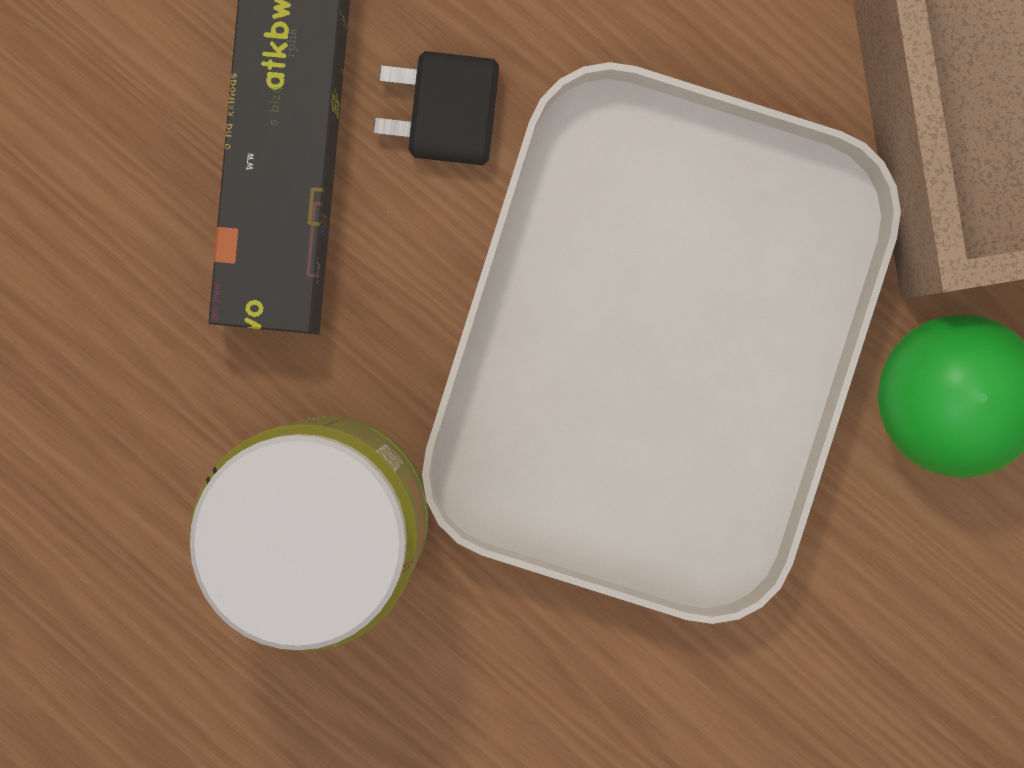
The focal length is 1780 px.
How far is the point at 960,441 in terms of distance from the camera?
70.0 centimetres

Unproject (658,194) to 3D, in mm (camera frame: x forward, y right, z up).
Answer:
(757, 62, 80)

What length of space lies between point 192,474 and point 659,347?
0.677ft

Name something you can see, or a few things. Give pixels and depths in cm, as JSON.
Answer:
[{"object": "plug", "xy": [446, 107], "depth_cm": 74.1}, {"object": "ball", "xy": [956, 396], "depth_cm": 69.6}]

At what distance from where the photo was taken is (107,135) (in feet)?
2.49

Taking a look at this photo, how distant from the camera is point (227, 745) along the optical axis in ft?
2.50

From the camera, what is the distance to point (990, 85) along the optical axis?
0.76m

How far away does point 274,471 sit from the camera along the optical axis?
2.100 ft

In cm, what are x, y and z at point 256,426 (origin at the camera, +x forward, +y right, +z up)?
(76.1, -10.9, -1.8)

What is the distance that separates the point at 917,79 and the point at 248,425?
309 mm

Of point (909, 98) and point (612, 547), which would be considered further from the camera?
point (612, 547)

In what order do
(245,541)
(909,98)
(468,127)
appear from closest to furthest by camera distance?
1. (245,541)
2. (909,98)
3. (468,127)

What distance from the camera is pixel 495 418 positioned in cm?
75.8

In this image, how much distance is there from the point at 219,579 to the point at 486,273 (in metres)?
0.17

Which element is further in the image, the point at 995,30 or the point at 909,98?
the point at 995,30

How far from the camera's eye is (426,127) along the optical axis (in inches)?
29.16

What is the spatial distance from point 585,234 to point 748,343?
8.3 centimetres

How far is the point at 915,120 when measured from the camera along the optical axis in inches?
26.97
